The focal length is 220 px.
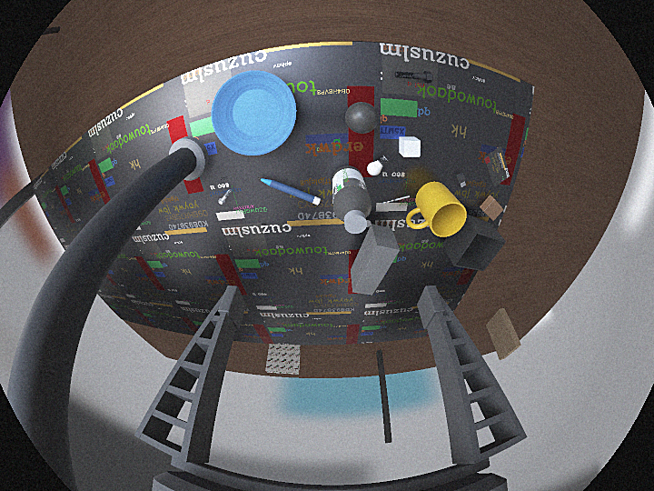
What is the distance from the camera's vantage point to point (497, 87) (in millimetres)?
255

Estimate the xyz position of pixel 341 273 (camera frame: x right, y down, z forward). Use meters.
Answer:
(0.037, 0.072, 0.569)

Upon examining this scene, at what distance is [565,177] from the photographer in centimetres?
114.1

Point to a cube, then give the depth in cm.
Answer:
(410, 146), 33.0 cm

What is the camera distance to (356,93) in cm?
30.0

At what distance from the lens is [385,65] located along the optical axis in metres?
0.265

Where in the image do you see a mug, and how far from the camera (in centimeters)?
[444, 216], 41.6 centimeters

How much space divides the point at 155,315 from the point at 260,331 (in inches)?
21.60

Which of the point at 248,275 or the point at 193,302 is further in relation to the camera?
the point at 193,302

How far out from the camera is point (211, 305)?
690 millimetres

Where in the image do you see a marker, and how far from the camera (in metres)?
[292,191], 0.406 metres

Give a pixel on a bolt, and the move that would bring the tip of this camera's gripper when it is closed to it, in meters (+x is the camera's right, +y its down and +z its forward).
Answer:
(416,75), offset (0.141, -0.303, 0.138)

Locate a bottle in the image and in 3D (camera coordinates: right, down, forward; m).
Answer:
[351, 198], at (0.033, -0.065, 0.300)

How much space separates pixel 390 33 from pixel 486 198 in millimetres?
1070

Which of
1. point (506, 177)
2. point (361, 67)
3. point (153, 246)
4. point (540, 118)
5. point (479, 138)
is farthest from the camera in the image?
point (540, 118)

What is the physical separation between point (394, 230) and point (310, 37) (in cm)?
111.9

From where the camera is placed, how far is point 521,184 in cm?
126.5

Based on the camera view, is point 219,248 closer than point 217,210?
No

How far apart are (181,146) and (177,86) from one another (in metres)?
0.122

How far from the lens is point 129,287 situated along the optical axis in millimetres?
664

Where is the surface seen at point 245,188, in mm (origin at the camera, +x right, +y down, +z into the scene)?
(-164, -114, 414)

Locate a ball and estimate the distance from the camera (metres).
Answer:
[361, 117], 0.284 metres

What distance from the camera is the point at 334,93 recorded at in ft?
0.989
